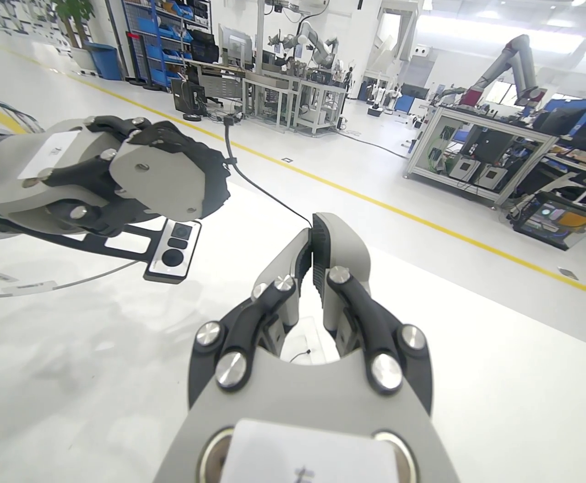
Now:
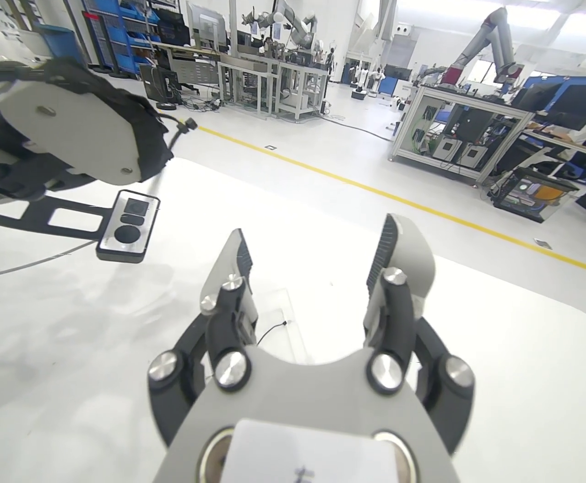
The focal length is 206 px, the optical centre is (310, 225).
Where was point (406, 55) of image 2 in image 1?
[423, 75]
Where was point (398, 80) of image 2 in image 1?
[415, 99]
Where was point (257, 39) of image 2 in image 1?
[280, 58]
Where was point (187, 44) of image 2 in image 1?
[216, 61]
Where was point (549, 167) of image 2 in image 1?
[573, 193]
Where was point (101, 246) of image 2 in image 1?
[150, 269]
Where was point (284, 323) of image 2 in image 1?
[307, 351]
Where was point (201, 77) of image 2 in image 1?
[226, 92]
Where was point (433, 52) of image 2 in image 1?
[451, 72]
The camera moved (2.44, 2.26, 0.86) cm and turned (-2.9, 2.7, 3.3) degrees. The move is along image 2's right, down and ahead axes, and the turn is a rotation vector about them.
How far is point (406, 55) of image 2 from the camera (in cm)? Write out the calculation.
Match in image 1: (423, 75)
Lens distortion: small
Without the rotation = (423, 75) rotated by (2.9, -2.7, -3.3) degrees = (406, 56)
Parallax in y = 56 - 55 = 1 px, too small to triangulate
Depth by eye ≈ 493.8 cm
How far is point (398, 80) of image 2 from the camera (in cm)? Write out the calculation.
Match in image 1: (415, 99)
Lens distortion: small
Without the rotation = (415, 99) rotated by (2.9, -2.7, -3.3) degrees = (399, 82)
Parallax in y = 82 - 80 = 2 px, too small to triangulate
Depth by eye ≈ 529.3 cm
